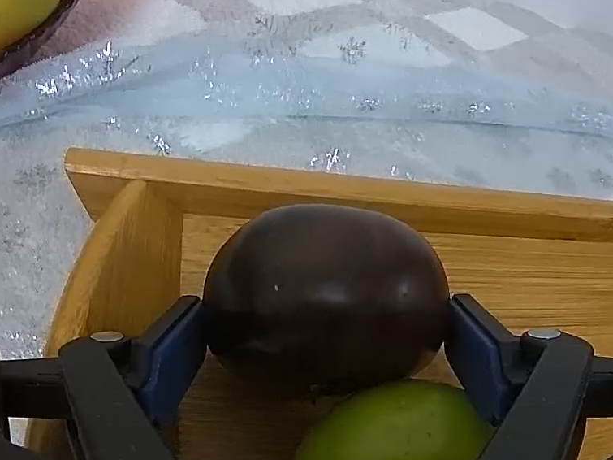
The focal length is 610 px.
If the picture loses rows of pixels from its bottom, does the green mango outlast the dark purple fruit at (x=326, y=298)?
No

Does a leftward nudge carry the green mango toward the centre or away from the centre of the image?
Toward the centre

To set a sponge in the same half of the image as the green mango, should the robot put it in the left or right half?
Right

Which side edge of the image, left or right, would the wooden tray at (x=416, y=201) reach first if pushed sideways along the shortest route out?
Right

